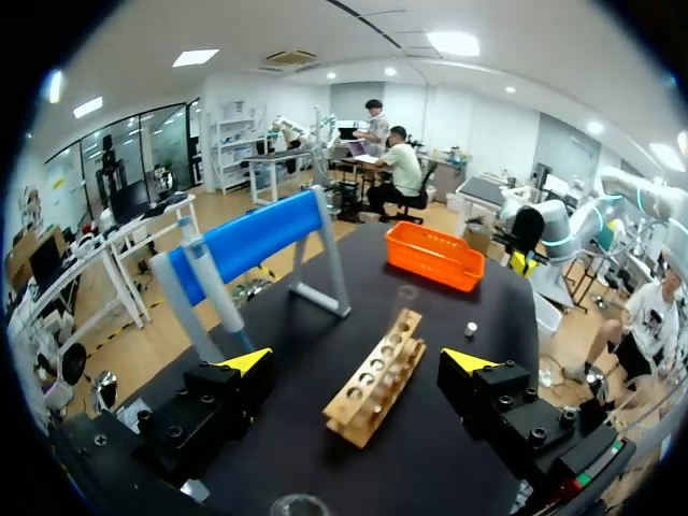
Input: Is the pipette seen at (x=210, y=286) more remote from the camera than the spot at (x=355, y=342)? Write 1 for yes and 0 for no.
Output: 0
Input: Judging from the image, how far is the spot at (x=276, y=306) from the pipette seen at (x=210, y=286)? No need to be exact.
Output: I'd say 31 cm.
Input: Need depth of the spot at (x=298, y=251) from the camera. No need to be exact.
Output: Close to 48 cm.
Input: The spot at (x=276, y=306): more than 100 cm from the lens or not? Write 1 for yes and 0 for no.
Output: 0
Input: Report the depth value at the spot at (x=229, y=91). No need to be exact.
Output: Roughly 296 cm.
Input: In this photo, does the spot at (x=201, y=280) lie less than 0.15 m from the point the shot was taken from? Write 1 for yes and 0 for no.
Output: 0
